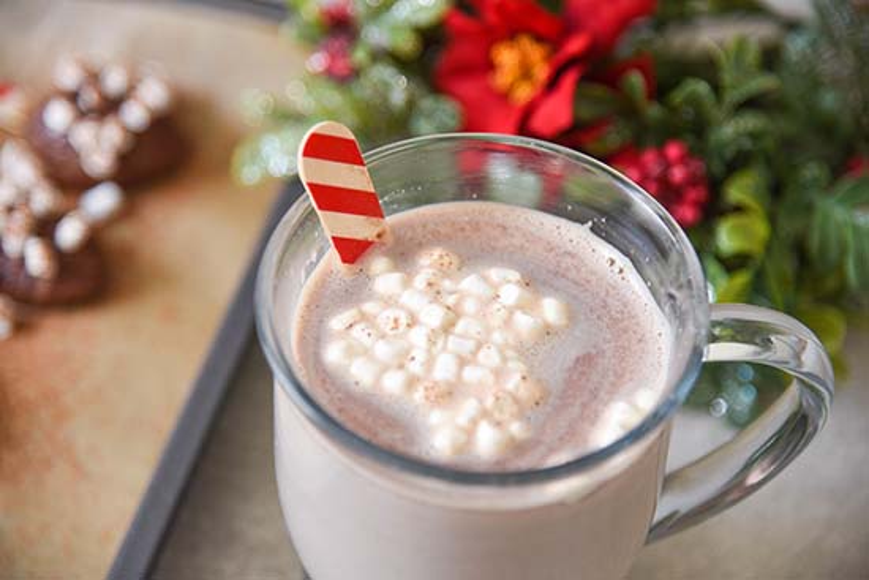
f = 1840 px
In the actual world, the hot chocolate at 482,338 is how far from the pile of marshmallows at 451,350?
0.8 cm
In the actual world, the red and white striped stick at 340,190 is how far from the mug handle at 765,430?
10.8 cm
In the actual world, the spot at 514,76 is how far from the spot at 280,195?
7.5 cm
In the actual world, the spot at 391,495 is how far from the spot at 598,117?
18.2 cm
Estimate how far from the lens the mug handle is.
40.3 cm
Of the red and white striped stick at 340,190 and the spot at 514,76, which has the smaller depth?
the red and white striped stick at 340,190
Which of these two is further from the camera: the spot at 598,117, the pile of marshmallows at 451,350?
the spot at 598,117
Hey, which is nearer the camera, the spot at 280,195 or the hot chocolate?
the hot chocolate
